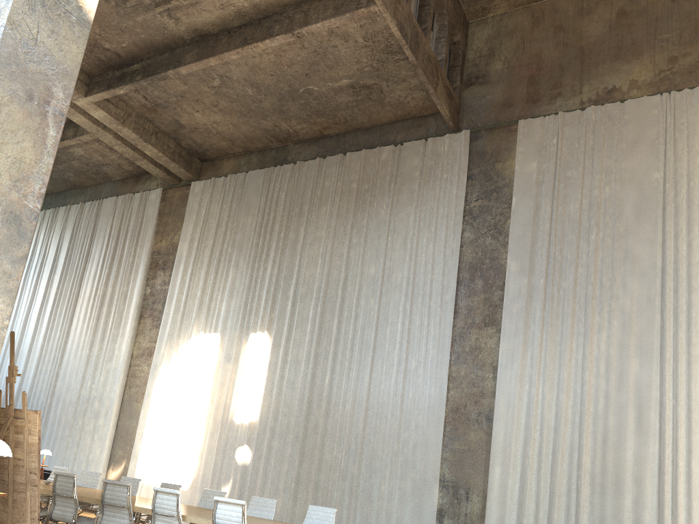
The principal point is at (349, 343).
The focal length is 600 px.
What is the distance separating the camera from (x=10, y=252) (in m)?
4.29

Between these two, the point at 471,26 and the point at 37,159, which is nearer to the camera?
the point at 37,159

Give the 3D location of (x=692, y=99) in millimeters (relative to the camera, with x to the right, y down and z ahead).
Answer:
(5838, -4140, 10210)

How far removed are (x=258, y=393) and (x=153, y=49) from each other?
24.1 ft

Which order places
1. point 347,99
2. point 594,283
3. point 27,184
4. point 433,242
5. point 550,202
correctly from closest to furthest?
point 27,184 < point 594,283 < point 550,202 < point 433,242 < point 347,99

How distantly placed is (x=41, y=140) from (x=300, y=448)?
8441 millimetres

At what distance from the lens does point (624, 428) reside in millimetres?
9306

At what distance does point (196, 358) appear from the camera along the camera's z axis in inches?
554

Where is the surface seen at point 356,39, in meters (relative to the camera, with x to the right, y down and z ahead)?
(0.13, -5.64, 11.13)

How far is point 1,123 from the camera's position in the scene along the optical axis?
4239 mm

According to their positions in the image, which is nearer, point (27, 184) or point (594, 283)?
point (27, 184)

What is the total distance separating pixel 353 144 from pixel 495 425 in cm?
739

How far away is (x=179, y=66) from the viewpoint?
11754 millimetres

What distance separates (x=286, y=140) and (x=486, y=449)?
8.98 metres

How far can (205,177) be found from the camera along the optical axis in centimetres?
1606

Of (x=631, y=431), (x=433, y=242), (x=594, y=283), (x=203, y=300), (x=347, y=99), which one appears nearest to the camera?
(x=631, y=431)

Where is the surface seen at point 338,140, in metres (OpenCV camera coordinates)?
(-0.25, -4.77, 14.10)

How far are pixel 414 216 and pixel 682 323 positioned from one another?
5349 mm

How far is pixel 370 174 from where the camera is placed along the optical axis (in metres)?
13.2

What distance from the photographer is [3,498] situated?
4.70 m

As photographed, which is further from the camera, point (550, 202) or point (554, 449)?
point (550, 202)

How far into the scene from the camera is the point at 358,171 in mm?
13309

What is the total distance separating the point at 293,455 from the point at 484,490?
3.93 m
